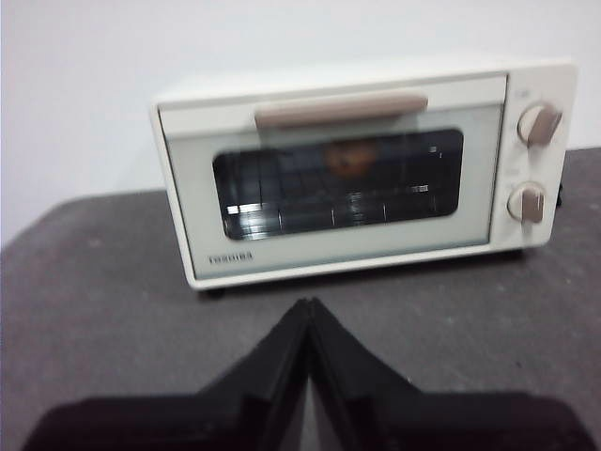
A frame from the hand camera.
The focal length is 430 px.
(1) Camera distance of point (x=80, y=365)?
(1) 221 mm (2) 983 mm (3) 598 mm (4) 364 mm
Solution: (4)
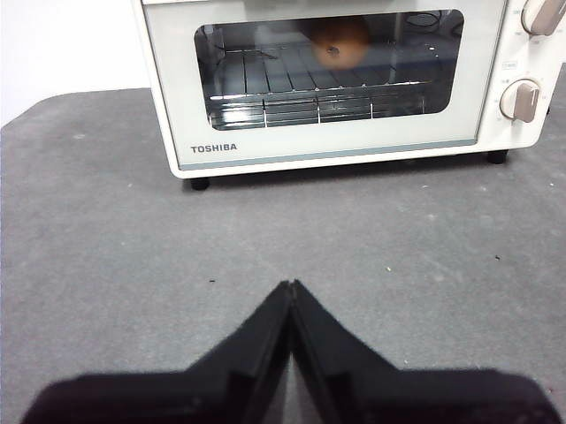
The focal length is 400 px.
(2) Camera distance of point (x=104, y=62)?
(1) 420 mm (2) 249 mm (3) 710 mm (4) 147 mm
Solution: (3)
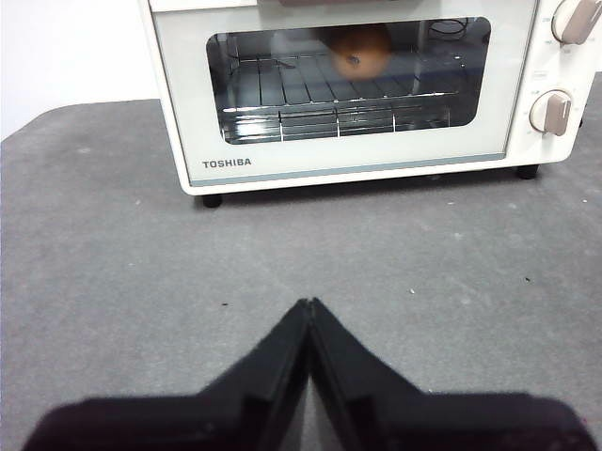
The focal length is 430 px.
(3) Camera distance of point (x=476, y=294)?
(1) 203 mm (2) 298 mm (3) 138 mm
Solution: (2)
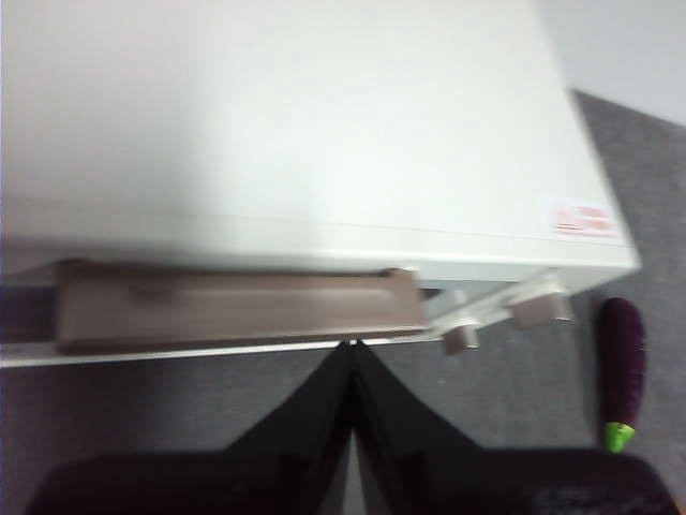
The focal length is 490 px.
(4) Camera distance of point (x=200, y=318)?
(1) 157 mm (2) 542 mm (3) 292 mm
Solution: (1)
